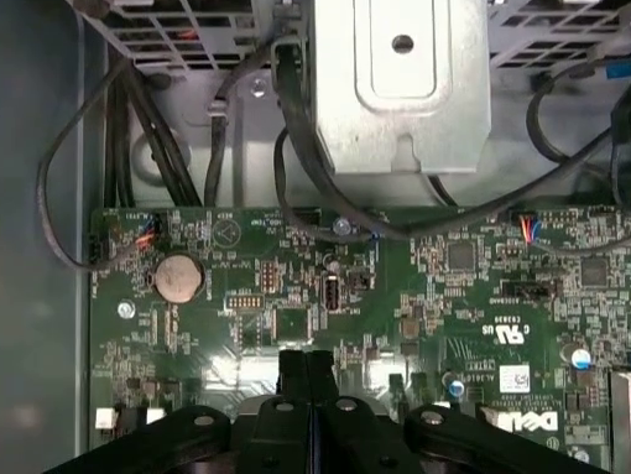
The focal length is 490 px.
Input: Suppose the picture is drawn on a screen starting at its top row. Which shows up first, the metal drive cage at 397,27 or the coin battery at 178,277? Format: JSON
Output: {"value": "the metal drive cage"}
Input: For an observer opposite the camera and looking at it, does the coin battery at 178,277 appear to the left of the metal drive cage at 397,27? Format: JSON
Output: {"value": "no"}
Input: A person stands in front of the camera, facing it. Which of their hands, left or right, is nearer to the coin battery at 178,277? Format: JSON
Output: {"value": "right"}
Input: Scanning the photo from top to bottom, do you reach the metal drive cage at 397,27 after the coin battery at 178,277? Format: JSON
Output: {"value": "no"}
